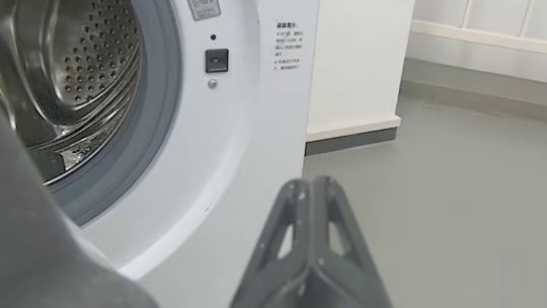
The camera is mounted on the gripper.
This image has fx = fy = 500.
Q: I wonder if pixel (522, 137) is further away from the camera than pixel (275, 78).
A: yes
Q: Depth order question: does pixel (239, 242) come after pixel (177, 24) going away from the camera?
A: yes
Q: Which of pixel (498, 229) and pixel (465, 59) is the camera farther from?
A: pixel (465, 59)
Q: I'd like the distance from the camera to pixel (178, 150). Measure in centimeters.
A: approximately 51 cm
Q: How distant is pixel (498, 229) from pixel (522, 137) in centimeters?
A: approximately 57 cm
Q: Measure the straight-line distance from pixel (177, 24) to pixel (178, 150). Measure in centimeters.
A: approximately 12 cm
